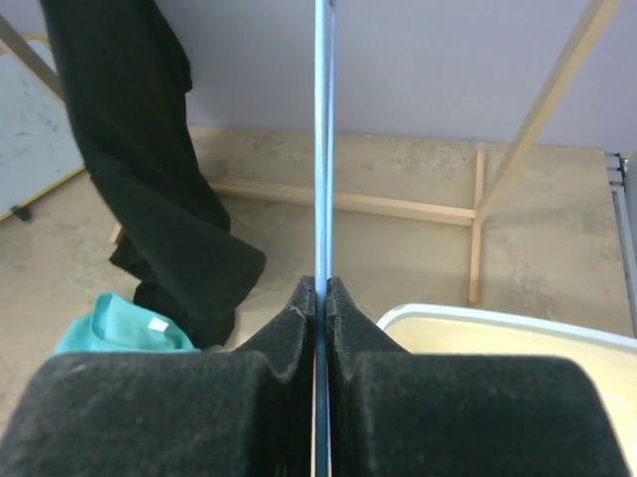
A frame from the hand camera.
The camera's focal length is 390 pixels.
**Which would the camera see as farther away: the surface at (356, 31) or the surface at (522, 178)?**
the surface at (522, 178)

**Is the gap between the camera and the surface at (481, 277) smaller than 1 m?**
yes

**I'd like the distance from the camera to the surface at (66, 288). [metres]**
0.66 m

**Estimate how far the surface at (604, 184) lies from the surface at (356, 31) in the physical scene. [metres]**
0.48 m

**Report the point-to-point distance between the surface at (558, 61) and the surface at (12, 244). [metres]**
0.87 m

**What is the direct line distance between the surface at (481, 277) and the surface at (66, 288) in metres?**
0.68 m

